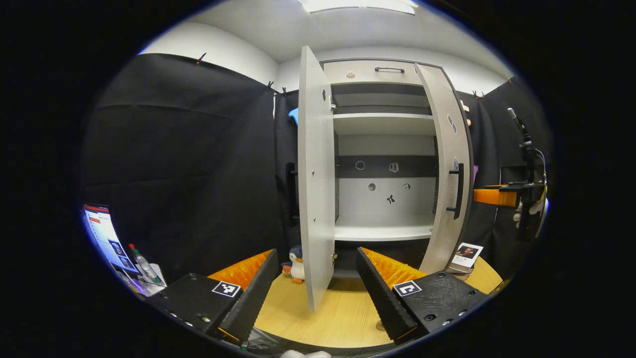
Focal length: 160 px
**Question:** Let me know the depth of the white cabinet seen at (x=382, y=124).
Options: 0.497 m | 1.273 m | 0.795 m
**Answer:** 0.497 m

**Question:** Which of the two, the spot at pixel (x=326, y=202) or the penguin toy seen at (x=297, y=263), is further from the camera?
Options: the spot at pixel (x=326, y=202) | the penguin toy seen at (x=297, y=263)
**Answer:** the penguin toy seen at (x=297, y=263)

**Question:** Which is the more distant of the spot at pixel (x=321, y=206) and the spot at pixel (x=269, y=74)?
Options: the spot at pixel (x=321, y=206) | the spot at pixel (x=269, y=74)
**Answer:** the spot at pixel (x=269, y=74)

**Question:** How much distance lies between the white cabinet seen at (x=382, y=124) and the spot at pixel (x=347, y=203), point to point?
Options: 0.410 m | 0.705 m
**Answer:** 0.410 m

